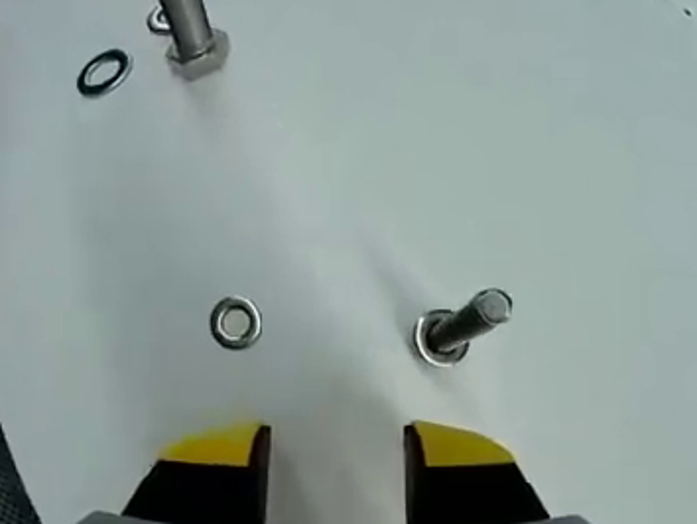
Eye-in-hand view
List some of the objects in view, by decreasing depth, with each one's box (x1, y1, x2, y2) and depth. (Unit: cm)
black rubber washer: [77, 49, 132, 98], 19.7 cm
silver metal washer: [211, 295, 262, 351], 15.1 cm
silver metal bolt: [413, 288, 512, 366], 12.4 cm

